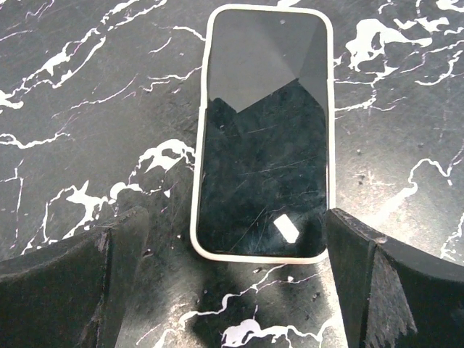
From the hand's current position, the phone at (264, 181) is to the right.
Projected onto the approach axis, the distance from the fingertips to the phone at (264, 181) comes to 31 millimetres.
